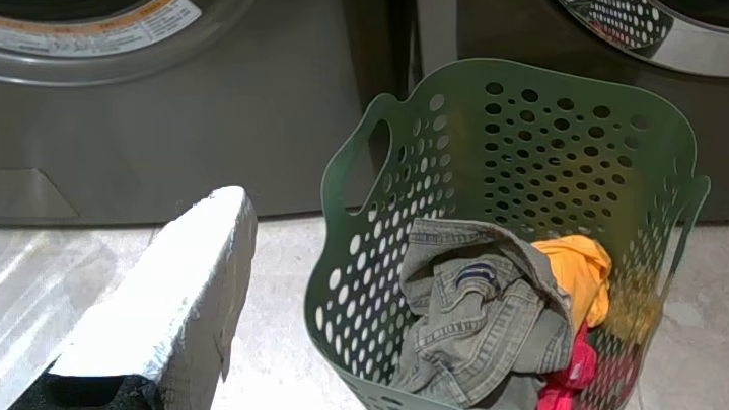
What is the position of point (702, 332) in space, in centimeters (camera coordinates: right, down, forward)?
(44.1, 16.7, 80.3)

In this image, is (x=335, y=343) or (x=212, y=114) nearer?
(x=335, y=343)

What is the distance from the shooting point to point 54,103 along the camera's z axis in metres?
0.810

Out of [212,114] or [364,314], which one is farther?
[212,114]

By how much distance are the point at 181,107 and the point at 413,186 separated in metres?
0.297

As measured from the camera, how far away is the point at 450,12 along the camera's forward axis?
677mm

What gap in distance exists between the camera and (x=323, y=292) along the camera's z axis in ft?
1.899

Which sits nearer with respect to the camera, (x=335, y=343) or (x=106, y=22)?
(x=335, y=343)

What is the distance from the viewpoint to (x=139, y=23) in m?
0.751

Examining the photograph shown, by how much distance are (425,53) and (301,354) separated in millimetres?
416

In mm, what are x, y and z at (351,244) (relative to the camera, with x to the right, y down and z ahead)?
(-11, 37, 614)

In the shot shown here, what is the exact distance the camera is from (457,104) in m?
0.735

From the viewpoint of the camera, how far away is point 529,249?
691 millimetres

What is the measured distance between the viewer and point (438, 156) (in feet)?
2.481

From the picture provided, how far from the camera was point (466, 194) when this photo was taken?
84.6 centimetres

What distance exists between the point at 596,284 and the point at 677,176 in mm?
208

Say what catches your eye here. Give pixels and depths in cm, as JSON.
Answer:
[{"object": "green laundry basket", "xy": [504, 123], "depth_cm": 75.4}]

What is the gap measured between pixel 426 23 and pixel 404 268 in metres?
0.269
